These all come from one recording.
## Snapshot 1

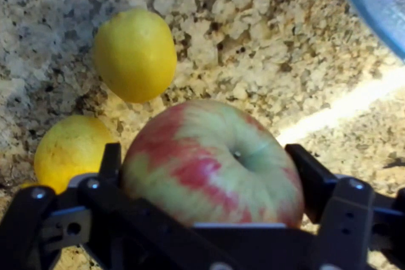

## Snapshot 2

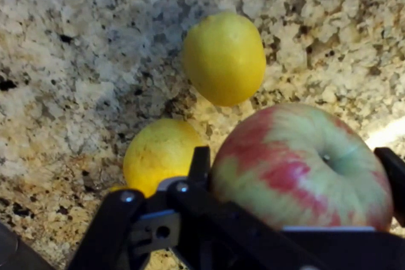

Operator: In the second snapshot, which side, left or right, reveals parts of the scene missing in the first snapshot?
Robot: left
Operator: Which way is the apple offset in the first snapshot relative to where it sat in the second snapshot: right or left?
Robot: left
